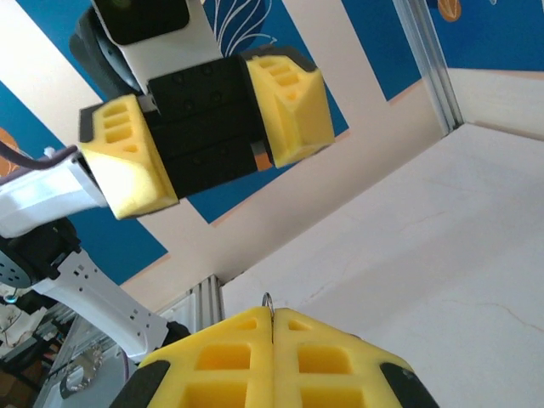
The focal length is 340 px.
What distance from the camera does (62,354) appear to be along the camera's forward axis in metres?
1.003

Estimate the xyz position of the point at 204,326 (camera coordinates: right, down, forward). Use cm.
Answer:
(-14.5, 27.1, 73.4)

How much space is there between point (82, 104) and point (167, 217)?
295 millimetres

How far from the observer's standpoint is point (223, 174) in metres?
0.198

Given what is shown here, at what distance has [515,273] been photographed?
452 millimetres

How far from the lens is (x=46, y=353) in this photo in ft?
4.222

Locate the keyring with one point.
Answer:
[267,299]

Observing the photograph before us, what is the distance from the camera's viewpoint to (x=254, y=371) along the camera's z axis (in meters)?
0.061

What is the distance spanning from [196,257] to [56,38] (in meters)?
0.547

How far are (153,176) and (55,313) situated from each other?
4.532ft

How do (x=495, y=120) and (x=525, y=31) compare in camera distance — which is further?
(x=495, y=120)

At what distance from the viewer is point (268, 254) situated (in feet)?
2.925

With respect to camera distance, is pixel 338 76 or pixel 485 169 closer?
pixel 485 169

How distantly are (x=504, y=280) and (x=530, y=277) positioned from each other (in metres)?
0.030

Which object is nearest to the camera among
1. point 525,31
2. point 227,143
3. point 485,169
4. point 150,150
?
point 150,150

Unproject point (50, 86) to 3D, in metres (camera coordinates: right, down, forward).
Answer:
(-0.428, -0.229, 0.644)

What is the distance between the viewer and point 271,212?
33.18 inches

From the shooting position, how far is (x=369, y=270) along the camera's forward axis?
60.1cm
